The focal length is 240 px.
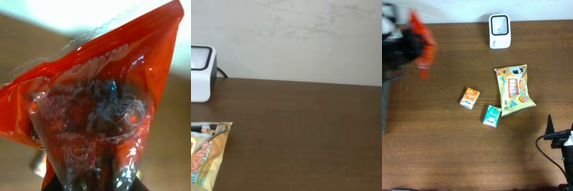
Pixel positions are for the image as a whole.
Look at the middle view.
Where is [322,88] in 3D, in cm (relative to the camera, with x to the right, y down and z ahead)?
(9.0, -1.6, 60.0)

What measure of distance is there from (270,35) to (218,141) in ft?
1.080

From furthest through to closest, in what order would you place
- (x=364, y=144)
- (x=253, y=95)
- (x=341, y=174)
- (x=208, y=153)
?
(x=253, y=95) > (x=364, y=144) > (x=341, y=174) > (x=208, y=153)

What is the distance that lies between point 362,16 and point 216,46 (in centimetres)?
36.0

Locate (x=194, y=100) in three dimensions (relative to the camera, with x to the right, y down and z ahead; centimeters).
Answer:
(-19.3, 1.1, 48.3)

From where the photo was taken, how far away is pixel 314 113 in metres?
0.487

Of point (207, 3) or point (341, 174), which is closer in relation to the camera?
point (341, 174)

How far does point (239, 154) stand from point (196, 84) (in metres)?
0.195

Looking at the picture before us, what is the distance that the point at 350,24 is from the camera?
0.575 m

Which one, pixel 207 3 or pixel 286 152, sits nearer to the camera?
pixel 286 152

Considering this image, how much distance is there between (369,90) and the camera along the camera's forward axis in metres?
0.618

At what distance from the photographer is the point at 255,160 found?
1.136 ft

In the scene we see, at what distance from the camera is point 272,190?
300mm

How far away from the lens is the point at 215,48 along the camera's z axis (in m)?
0.589

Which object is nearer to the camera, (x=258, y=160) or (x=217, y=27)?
(x=258, y=160)

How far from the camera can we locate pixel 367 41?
0.595 meters

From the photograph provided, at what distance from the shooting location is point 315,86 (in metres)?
0.615

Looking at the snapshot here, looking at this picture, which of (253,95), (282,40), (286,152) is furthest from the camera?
(282,40)

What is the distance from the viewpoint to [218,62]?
60.6cm

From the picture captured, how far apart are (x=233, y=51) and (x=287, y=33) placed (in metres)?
0.141

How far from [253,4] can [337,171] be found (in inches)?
16.07

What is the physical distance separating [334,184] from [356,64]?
0.380 meters

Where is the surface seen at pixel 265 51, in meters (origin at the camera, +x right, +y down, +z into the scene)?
(-0.054, -0.111, 0.597)
